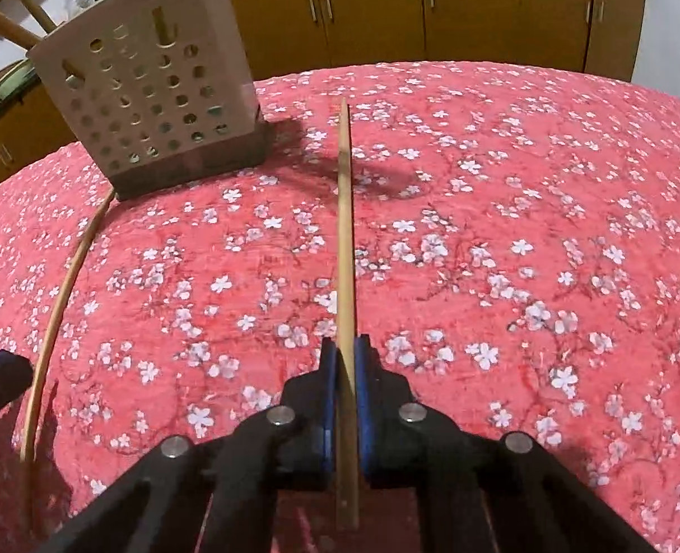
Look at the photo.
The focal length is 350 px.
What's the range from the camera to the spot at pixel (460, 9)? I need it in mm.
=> 945 millimetres
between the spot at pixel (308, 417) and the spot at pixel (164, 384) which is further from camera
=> the spot at pixel (164, 384)
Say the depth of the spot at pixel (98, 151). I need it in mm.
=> 188 millimetres
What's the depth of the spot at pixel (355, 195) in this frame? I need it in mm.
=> 183 millimetres
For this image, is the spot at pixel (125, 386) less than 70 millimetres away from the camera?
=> no
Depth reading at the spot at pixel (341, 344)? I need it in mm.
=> 129 millimetres
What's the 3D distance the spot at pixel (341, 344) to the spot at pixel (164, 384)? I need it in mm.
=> 82 millimetres
